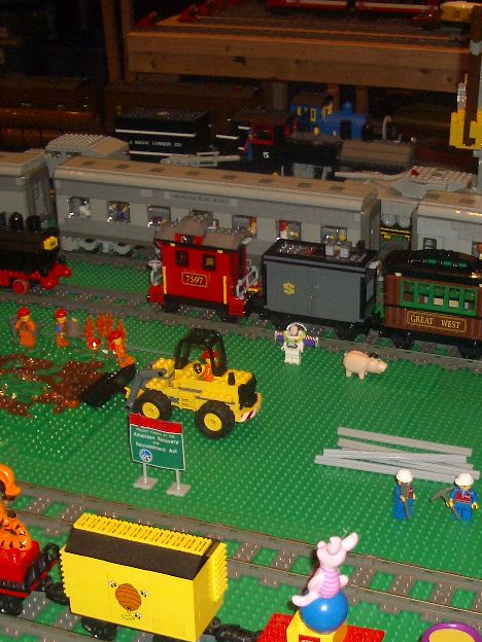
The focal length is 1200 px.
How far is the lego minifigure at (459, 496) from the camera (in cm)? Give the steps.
Opposite edges: (460, 473), (466, 521)
True span ≈ 4.0 cm
Apparent span = √((466 - 460)² + (521 - 473)²) = 48 px
Depth = focal length · true span / apparent span = 1200 · 4.0 / 48 = 100.0 cm
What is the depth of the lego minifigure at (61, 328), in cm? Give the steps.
Opposite edges: (60, 308), (63, 348)
True span ≈ 4.3 cm
Apparent span = √((63 - 60)² + (348 - 308)²) = 40 px
Depth = focal length · true span / apparent span = 1200 · 4.3 / 40 = 129.0 cm
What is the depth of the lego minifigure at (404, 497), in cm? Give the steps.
Opposite edges: (405, 468), (402, 520)
True span ≈ 4.3 cm
Apparent span = √((405 - 402)² + (520 - 468)²) = 52 px
Depth = focal length · true span / apparent span = 1200 · 4.3 / 52 = 99.2 cm
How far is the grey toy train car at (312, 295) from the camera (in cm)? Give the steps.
Opposite edges: (262, 289), (376, 289)
True span ≈ 12.2 cm
Apparent span = 376 - 262 = 114 px
Depth = focal length · true span / apparent span = 1200 · 12.2 / 114 = 128.4 cm
